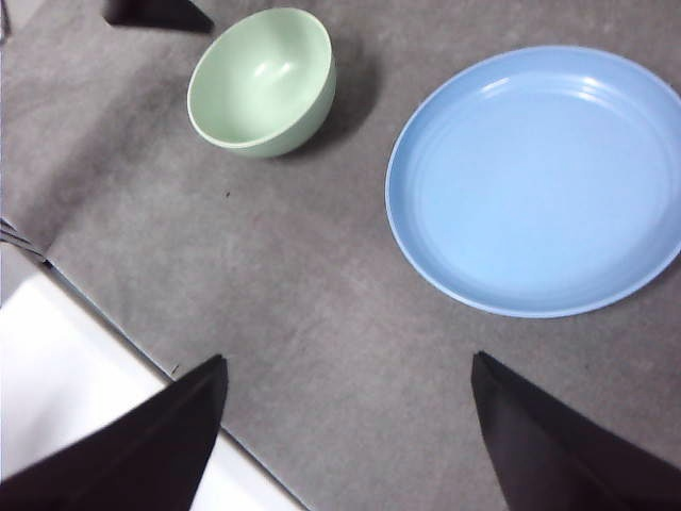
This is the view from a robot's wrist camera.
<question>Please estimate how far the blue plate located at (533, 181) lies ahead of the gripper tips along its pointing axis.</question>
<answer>9.4 inches</answer>
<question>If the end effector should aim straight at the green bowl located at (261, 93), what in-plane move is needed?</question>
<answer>Left 3.4 inches / up 1.9 inches</answer>
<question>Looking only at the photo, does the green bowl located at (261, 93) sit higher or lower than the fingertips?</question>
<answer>Higher</answer>
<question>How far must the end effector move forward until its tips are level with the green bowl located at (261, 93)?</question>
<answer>15.3 inches</answer>
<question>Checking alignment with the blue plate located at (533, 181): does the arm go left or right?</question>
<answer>Right</answer>
